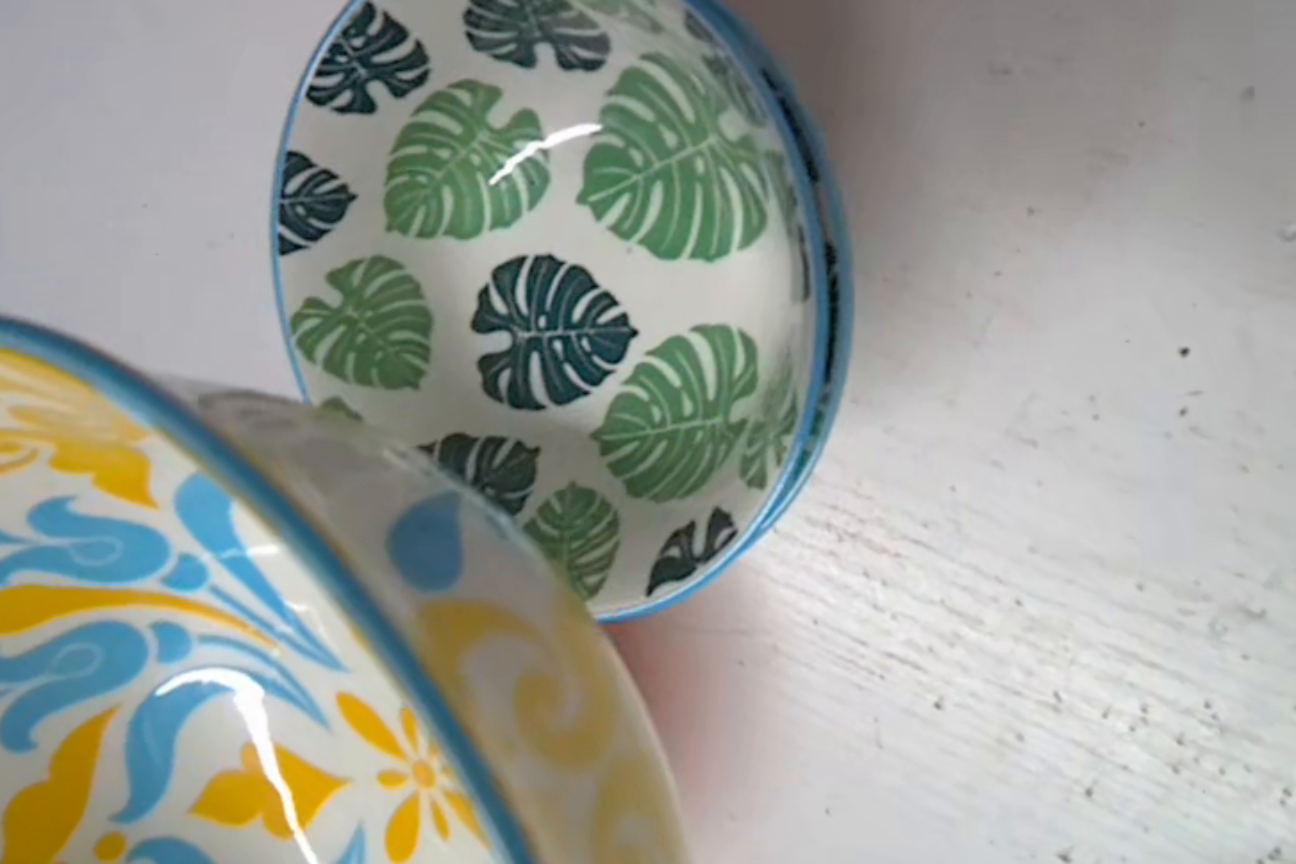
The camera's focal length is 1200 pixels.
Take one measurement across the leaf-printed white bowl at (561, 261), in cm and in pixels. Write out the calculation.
Physical size ≈ 11.6 cm
Opposite edges: (317, 50), (823, 434)
Apparent size = √((823 - 317)² + (434 - 50)²) = 635 px
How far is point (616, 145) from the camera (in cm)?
23.5
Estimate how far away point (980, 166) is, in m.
0.242
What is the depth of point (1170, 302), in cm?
23.1
